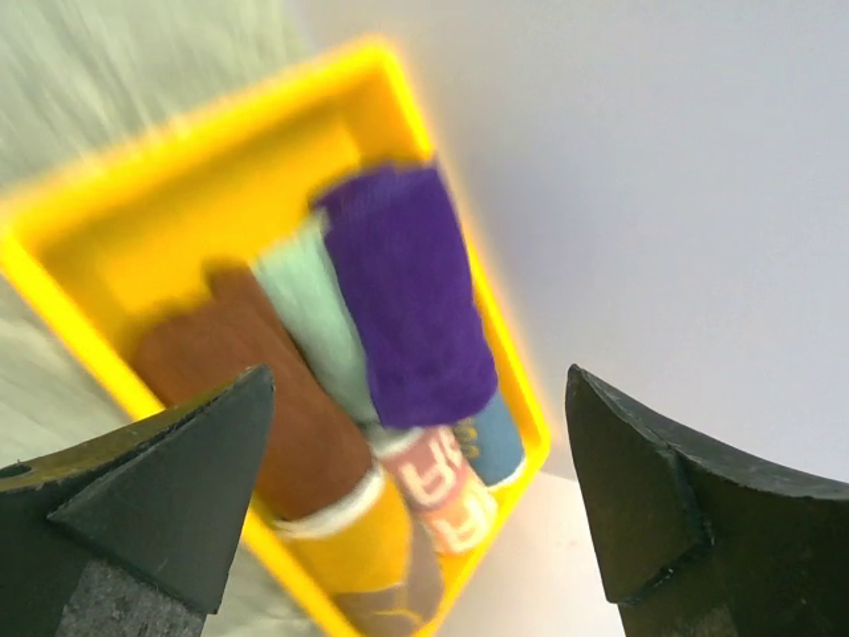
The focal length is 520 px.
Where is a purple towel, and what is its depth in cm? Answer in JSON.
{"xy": [393, 242], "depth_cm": 28.4}
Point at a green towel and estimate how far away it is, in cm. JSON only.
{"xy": [296, 275], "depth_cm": 30.0}
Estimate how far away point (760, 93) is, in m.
0.226
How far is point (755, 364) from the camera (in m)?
0.310
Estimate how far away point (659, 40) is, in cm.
23.8
